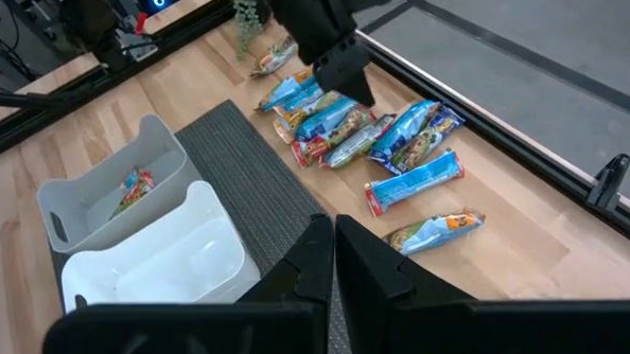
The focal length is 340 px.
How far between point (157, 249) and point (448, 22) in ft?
6.290

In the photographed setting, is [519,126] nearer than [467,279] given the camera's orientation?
No

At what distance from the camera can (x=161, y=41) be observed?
721 mm

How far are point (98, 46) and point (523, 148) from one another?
28.71 inches

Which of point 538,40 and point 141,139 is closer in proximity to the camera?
point 141,139

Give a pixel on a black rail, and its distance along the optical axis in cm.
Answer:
(521, 144), 44.3 cm

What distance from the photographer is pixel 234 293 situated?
35.5 centimetres

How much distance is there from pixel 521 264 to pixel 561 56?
1.647 metres

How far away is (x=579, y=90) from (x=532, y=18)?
520mm

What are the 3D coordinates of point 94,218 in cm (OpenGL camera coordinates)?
(-33.4, -6.4, -51.4)

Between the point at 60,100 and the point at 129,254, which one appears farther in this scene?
the point at 60,100

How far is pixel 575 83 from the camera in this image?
1503 millimetres

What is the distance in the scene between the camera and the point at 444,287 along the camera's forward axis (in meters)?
0.064

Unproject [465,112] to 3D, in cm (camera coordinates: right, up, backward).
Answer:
(20.7, 8.9, -48.2)

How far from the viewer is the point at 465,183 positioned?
0.440m

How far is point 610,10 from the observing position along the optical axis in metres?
1.689

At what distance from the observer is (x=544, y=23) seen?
1.723 m

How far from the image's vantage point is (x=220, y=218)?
46.8 centimetres
